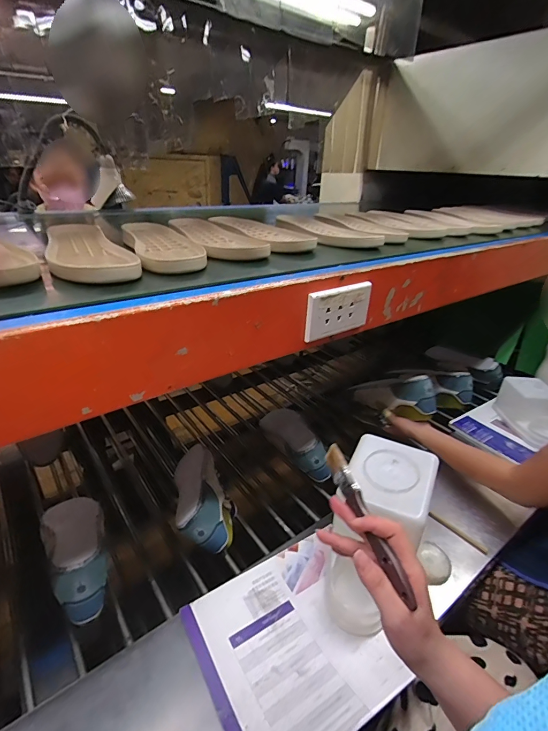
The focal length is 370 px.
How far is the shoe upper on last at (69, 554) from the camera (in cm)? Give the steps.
Edge pixels: (70, 498), (81, 625)
Real size ≈ 21.7 cm
Size in pixels = √((81 − 70)² + (625 − 498)²) = 127 px
Distance from the camera = focal length × real size ÷ size in pixels = 370 × 21.7 ÷ 127 = 63.2 cm
